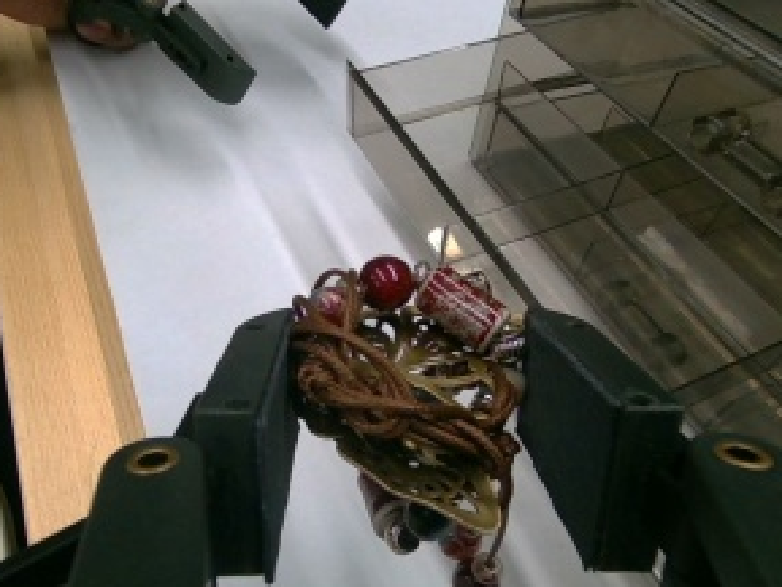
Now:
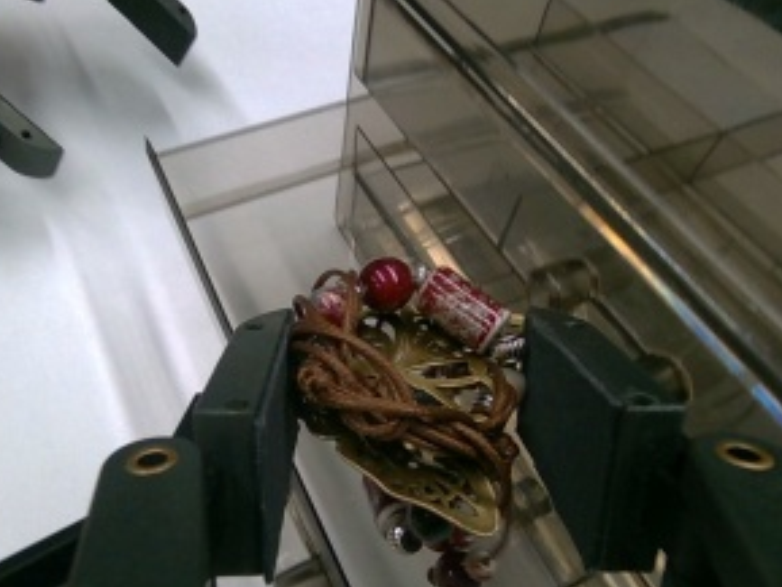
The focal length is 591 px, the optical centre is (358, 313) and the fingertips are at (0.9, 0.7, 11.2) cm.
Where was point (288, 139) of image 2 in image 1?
[450, 68]
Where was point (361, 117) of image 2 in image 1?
[512, 52]
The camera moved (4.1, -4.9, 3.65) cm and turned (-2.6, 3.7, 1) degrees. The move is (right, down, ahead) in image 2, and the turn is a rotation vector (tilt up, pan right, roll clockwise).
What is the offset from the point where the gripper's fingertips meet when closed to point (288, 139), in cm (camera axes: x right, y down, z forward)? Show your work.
Match in image 1: (450, 68)
Lens distortion: small
With the camera's turn undone = (450, 68) rotated by (2.6, -3.7, -1) degrees = (408, 37)
Shift in x = 408 − 288 = 120 px
Pixels from centre = 408 − 358 = 50 px
Depth = (focal length × move right − pixels from centre × move ahead) / shift = (591 × 4.1 − 50 × 3.65) / 120 = (2423.1 − 182.5) / 120 = 2240.6 / 120 = 18.7 cm
Right of the camera = (x − centre x) × depth / focal length = (288 − 358) × 18.7 / 591 = -2.2 cm
Down from the camera = (y − centre y) × depth / focal length = (139 − 313) × 18.7 / 591 = -5.5 cm
From the fingertips = (right, down, depth) − fingertips = (-2.2, -5.5, 18.7) − (0.9, 0.7, 11.2) = (-3.1, -6.2, 7.5) cm
Between the fingers? no
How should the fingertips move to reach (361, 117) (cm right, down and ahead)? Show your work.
Match in image 1: (512, 52)
Lens distortion: small
With the camera's turn undone = (512, 52) rotated by (2.6, -3.7, -1) degrees = (470, 21)
Shift in x = 470 − 361 = 109 px
Pixels from centre = 470 − 358 = 112 px
Depth = (focal length × move right − pixels from centre × move ahead) / shift = (591 × 4.1 − 112 × 3.65) / 109 = (2423.1 − 408.8) / 109 = 2014.3 / 109 = 18.5 cm
Right of the camera = (x − centre x) × depth / focal length = (361 − 358) × 18.5 / 591 = 0.1 cm
Down from the camera = (y − centre y) × depth / focal length = (117 − 313) × 18.5 / 591 = -6.1 cm
From the fingertips = (right, down, depth) − fingertips = (0.1, -6.1, 18.5) − (0.9, 0.7, 11.2) = (-0.8, -6.8, 7.3) cm
Between the fingers? no
